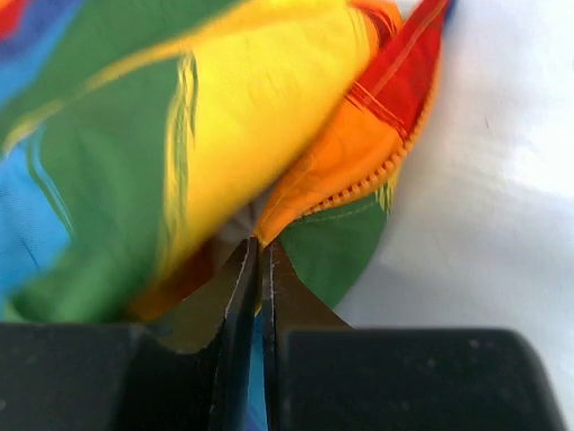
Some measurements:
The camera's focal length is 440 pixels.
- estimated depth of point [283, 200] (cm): 15.1
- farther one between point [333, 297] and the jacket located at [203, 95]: point [333, 297]
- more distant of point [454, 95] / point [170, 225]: point [454, 95]
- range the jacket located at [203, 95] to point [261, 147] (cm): 2.7
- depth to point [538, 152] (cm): 16.2
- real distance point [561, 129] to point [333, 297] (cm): 10.7
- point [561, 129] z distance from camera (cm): 15.9
